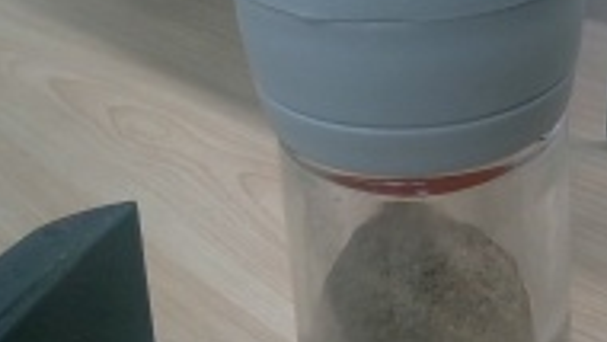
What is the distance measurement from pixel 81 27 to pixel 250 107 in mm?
162

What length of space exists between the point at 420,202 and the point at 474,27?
0.104 ft

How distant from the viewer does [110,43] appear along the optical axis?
41.8cm

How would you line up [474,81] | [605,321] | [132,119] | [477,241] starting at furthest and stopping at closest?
[132,119] > [605,321] > [477,241] > [474,81]

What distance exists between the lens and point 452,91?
0.306 feet

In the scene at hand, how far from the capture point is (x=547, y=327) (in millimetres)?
132

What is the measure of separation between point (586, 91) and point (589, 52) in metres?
0.039

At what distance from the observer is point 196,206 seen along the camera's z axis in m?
0.278

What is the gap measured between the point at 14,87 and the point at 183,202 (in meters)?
0.157

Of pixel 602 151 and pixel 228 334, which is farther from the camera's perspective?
pixel 602 151

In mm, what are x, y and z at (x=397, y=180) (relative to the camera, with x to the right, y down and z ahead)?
(14, 1, 104)

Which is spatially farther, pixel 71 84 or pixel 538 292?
pixel 71 84

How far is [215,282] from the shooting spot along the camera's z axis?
24.2cm

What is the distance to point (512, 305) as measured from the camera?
0.407ft

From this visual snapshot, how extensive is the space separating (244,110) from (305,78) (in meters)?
0.237

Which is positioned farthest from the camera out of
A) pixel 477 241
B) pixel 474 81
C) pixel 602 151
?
pixel 602 151

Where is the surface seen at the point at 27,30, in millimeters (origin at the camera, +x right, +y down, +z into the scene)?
(-164, -85, 451)

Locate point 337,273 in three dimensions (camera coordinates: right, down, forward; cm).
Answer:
(0.6, 1.8, 12.6)

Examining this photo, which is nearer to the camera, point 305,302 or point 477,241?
point 477,241

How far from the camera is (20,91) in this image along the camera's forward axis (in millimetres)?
384

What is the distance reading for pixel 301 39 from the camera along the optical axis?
0.314ft

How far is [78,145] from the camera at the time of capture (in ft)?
1.081

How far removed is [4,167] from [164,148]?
6.9 cm
